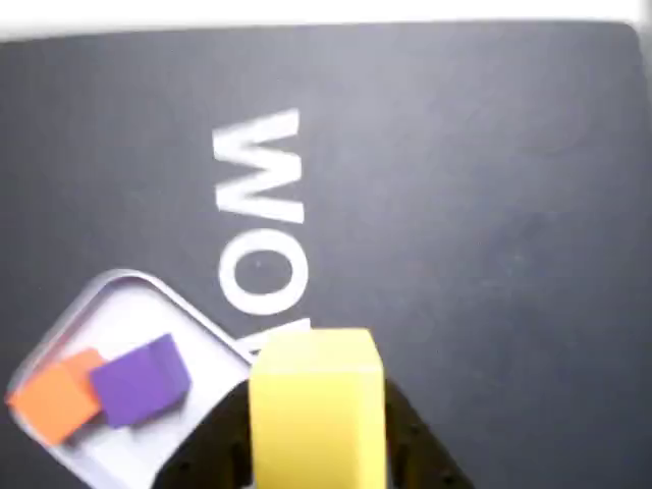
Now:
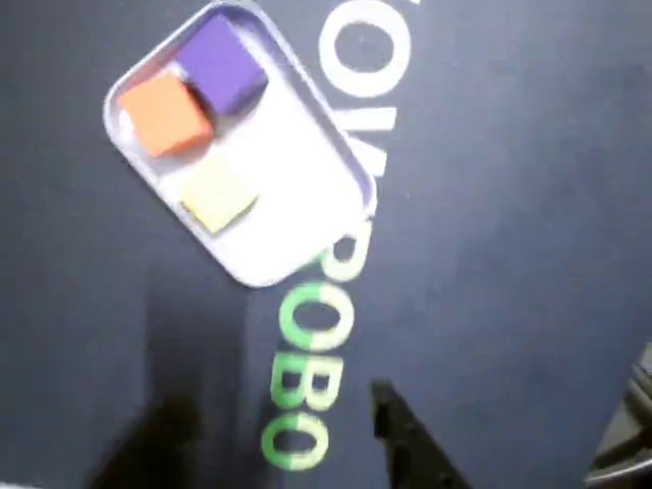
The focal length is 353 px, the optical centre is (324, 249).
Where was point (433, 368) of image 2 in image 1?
out of view
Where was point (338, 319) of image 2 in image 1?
out of view
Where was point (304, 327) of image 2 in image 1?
out of view
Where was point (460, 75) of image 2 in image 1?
[361, 270]
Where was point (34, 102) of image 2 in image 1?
out of view
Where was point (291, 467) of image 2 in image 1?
out of view
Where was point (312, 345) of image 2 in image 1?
out of view
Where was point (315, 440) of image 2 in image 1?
out of view
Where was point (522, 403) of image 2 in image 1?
out of view
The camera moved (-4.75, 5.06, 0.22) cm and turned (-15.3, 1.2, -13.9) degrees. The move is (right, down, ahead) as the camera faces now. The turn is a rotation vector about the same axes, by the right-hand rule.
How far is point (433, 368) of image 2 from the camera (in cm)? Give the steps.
In image 1: out of view, so can't triangulate
Depth ~ 21.4 cm
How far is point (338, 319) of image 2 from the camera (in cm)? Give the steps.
In image 1: out of view, so can't triangulate
Depth ~ 20.0 cm
